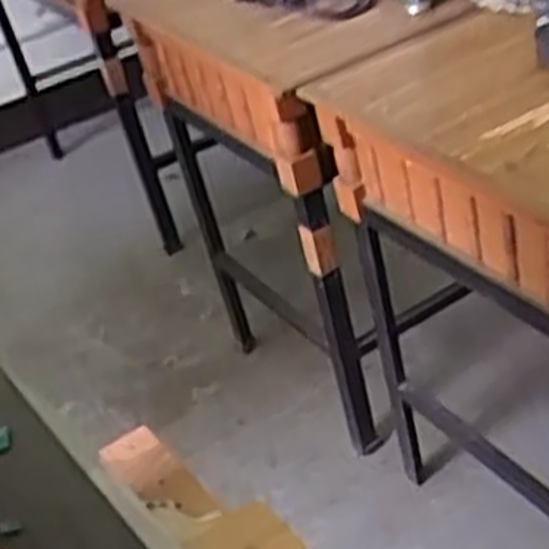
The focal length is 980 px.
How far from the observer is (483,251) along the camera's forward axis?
47.01 inches

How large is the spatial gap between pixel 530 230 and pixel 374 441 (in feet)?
2.744

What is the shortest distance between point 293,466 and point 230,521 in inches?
38.09

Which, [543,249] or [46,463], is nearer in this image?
[46,463]

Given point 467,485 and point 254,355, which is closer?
point 467,485

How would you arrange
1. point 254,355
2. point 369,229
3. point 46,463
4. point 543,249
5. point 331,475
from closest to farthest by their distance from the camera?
point 46,463 < point 543,249 < point 369,229 < point 331,475 < point 254,355

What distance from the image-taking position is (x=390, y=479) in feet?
5.720

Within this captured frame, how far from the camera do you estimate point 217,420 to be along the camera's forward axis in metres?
1.969

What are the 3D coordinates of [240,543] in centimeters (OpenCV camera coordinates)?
(-3.0, 23.5, 85.5)

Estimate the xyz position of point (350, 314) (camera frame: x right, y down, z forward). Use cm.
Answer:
(13.1, 6.8, 170.9)

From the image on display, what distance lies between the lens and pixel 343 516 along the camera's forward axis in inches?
66.33

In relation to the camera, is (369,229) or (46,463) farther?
(369,229)

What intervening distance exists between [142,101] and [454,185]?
1.639 metres

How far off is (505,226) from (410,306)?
0.656 meters

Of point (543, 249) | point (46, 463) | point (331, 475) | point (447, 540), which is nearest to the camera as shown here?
point (46, 463)

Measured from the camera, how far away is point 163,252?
2.446 meters

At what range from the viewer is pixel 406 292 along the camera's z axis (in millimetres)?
1713

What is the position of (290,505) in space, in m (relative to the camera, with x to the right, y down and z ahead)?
(0.027, 0.415, 1.752)

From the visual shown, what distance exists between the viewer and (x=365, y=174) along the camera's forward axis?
1.379 meters

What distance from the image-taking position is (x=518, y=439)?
187.7cm

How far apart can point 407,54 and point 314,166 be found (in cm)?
21.0

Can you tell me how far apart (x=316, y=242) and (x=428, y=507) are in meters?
0.510

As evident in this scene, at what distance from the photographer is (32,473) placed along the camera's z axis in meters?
0.688
